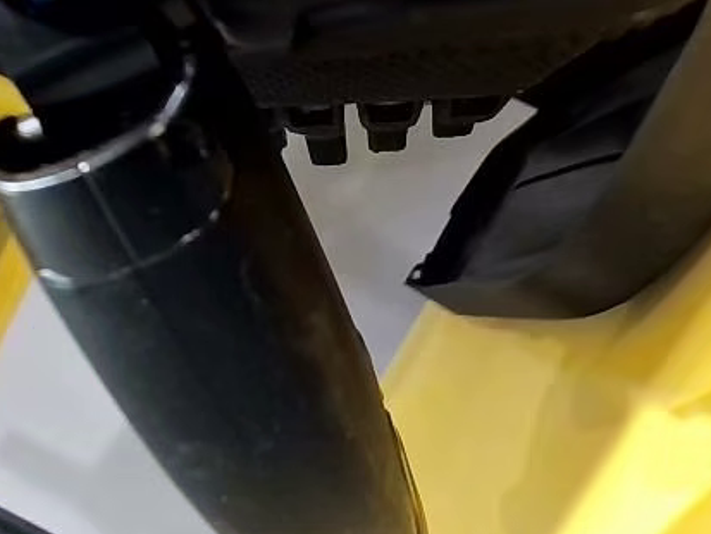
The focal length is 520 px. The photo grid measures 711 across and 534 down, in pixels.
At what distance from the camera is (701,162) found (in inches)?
6.06

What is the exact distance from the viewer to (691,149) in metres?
0.154

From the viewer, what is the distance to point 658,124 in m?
0.154

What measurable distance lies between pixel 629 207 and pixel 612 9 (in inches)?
4.96

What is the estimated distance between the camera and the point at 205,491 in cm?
6.8

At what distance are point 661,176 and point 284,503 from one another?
0.143m

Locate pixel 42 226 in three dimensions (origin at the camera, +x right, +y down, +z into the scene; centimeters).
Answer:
(-3.0, -0.4, 4.8)

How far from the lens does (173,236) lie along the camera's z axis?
50mm

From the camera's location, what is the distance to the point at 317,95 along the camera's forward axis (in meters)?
0.074

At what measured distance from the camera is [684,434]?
0.129 meters

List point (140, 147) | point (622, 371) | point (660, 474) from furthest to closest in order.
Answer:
1. point (622, 371)
2. point (660, 474)
3. point (140, 147)

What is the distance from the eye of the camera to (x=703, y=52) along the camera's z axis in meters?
0.153

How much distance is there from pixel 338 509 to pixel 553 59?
66mm

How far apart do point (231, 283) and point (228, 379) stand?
12mm

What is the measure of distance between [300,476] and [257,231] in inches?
1.40

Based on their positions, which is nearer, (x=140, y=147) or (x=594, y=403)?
(x=140, y=147)

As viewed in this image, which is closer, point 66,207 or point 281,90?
point 66,207

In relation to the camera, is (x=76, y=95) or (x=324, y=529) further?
(x=324, y=529)

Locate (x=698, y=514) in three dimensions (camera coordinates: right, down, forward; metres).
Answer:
(0.074, 0.054, 0.114)

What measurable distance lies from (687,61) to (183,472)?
167 mm

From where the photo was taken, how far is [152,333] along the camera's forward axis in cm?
5.4

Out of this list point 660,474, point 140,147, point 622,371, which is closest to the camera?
point 140,147

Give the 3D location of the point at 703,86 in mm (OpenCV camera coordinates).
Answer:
(97, -50, 153)
